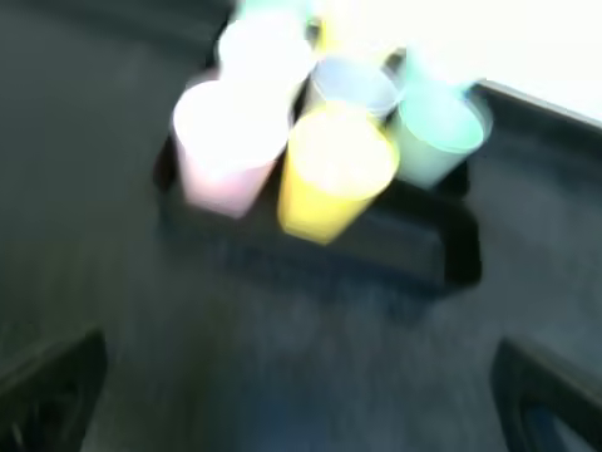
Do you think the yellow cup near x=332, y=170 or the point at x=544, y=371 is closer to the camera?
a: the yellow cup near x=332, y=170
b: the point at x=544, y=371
b
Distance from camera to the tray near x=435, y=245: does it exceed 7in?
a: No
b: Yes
b
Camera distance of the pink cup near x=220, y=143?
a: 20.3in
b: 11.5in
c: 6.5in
b
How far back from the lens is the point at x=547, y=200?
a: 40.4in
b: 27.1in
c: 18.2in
c
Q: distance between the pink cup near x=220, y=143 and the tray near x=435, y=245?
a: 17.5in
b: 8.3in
b
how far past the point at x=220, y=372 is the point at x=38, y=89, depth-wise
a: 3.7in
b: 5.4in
a
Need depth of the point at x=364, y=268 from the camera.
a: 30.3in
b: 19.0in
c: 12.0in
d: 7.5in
c
